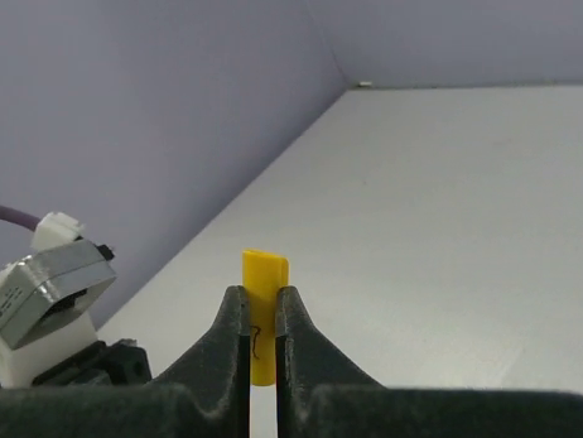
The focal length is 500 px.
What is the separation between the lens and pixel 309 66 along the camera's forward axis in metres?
0.924

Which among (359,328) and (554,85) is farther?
(554,85)

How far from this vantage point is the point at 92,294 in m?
0.214

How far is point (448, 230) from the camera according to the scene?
1.767 ft

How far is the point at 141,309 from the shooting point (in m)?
0.721

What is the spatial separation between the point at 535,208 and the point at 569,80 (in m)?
0.253

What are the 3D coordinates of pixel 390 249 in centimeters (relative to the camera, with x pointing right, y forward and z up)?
(11.0, 56.0, -3.4)

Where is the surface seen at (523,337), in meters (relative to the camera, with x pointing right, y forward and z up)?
(0.187, 0.404, -0.096)

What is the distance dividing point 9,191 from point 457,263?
584mm

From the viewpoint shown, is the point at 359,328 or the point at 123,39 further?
the point at 123,39

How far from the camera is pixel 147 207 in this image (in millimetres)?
787

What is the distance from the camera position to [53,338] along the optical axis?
214 millimetres

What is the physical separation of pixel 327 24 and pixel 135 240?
50.9 centimetres

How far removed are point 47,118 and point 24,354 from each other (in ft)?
1.829

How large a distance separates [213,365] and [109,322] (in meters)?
0.722

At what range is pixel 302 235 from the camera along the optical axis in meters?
0.663

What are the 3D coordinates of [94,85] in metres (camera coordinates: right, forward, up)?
(-0.283, 0.705, 0.192)

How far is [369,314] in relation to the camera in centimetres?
50.1

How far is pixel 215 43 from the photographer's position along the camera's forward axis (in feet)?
2.639

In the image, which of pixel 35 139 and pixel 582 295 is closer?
pixel 582 295

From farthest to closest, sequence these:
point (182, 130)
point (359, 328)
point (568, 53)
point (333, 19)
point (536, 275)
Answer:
point (333, 19)
point (182, 130)
point (568, 53)
point (359, 328)
point (536, 275)

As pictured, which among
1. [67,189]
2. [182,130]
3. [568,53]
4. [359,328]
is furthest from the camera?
[182,130]

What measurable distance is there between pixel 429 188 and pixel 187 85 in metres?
0.417
